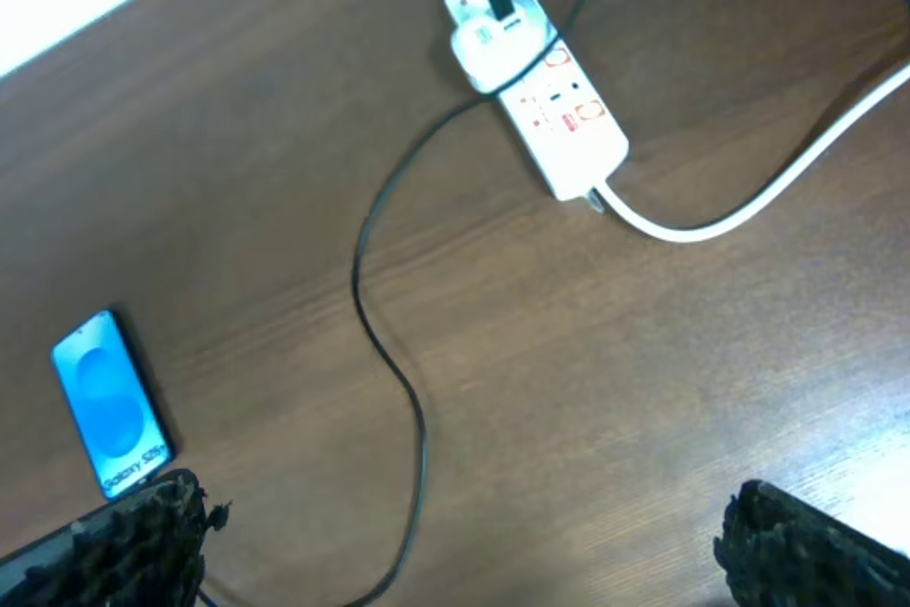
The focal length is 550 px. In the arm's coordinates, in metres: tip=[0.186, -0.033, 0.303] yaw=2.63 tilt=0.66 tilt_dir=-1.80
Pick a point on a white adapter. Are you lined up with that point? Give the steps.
White adapter: at (553, 103)
Where the gripper would land if lowered vertically: (567, 435)
Error right in the picture ≈ -0.003 m
Error up in the picture ≈ 0.250 m
Picture right, in the arm's axes = (cos(yaw), sin(yaw)) = (cos(2.63), sin(2.63)) = (-0.872, 0.490)
Picture up, in the arm's axes = (-sin(yaw), cos(yaw)) = (-0.490, -0.872)
Move = error right × picture right + error up × picture up = -0.003 × (-0.872, 0.490) + 0.250 × (-0.490, -0.872) = (-0.120, -0.219) m
Goal = tip + move = (0.186, -0.033) + (-0.120, -0.219) = (0.066, -0.252) m
Length of the move = √((-0.120)² + (-0.219)²) = 0.250 m
Lined up (within 0.02 m)? 0.250 ≥ 0.02, so no
